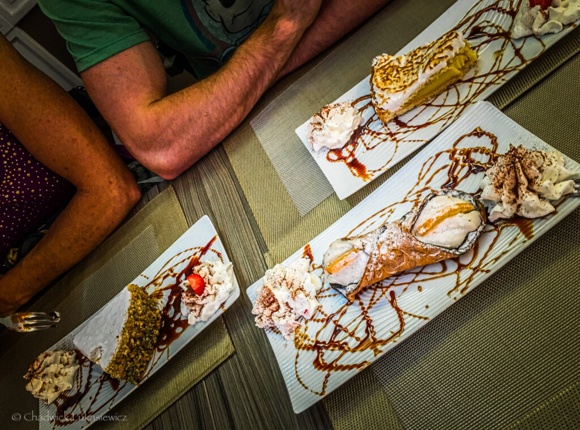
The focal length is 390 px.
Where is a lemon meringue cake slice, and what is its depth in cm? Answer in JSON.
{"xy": [418, 74], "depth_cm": 36.2}
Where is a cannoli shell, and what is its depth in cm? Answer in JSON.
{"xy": [408, 247], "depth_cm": 30.5}
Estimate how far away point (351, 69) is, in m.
0.424
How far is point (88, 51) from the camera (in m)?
0.435
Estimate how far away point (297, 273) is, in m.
0.339
